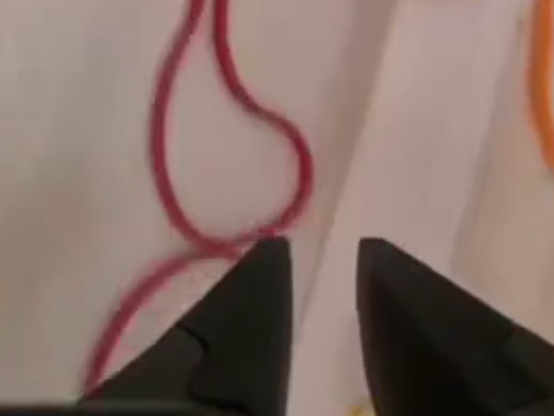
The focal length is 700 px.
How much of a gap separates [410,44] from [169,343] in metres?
0.135

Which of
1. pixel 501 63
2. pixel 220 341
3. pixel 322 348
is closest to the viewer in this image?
pixel 220 341

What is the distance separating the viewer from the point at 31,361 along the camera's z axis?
0.136 meters

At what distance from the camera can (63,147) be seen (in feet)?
0.443

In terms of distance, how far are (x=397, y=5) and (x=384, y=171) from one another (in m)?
0.044

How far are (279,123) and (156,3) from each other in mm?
40

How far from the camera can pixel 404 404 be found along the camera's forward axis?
3.32 inches

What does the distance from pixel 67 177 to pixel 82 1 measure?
0.114 ft

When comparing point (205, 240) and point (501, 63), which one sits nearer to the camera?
point (205, 240)

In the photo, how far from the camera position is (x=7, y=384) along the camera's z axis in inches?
5.29

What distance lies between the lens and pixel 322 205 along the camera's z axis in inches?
6.83

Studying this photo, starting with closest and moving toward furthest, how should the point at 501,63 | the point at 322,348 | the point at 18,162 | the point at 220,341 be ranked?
the point at 220,341 < the point at 18,162 < the point at 322,348 < the point at 501,63

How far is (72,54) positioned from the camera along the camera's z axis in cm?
13.4

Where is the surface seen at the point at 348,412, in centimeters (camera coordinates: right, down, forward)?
(1.8, 5.3, 18.5)

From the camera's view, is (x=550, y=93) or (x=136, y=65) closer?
(x=136, y=65)

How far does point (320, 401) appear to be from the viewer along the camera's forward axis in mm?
179

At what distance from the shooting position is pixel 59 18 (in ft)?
0.432

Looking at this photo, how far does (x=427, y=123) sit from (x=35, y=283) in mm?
111

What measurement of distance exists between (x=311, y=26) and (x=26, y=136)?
0.237ft

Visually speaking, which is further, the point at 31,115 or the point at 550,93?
the point at 550,93

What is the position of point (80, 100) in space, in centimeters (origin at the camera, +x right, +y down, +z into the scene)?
(-3.9, -2.1, 13.6)

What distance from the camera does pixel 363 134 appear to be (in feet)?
0.586

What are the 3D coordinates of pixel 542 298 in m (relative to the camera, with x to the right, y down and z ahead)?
(0.085, 0.029, 0.229)
